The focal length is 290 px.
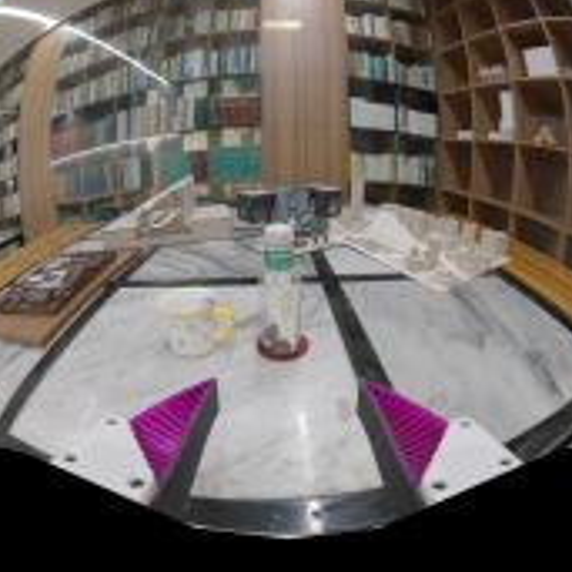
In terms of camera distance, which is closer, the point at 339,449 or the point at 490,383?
the point at 339,449

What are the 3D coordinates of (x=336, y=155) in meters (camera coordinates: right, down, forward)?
(0.425, -1.099, 2.277)

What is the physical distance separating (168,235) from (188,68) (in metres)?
1.933

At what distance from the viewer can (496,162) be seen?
1.848 m

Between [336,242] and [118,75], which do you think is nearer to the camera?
[336,242]

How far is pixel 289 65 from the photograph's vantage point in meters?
1.943

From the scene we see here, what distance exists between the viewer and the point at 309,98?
2076 millimetres

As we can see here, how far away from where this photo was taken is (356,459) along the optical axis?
0.288m

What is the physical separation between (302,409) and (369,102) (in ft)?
9.352

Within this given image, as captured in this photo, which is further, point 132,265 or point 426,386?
point 132,265

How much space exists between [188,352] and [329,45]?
2.659m

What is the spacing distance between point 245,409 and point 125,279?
60.4cm

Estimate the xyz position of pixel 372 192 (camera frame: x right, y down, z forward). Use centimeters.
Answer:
(84.9, -90.8, 266.4)

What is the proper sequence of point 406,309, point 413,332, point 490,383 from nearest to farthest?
point 490,383
point 413,332
point 406,309

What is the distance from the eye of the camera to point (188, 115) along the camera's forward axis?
2.108 m

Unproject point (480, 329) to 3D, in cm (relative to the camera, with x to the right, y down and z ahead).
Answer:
(40.4, 9.5, 50.7)

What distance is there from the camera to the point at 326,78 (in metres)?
2.002

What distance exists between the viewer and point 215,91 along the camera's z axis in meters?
2.099

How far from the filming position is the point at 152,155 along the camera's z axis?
7.294 feet

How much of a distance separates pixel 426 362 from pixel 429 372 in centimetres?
2.5

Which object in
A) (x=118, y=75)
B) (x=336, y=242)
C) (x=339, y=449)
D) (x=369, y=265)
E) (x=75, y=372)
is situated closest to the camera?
(x=339, y=449)

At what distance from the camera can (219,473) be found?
0.896 feet

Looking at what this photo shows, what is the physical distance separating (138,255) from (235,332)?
0.636m
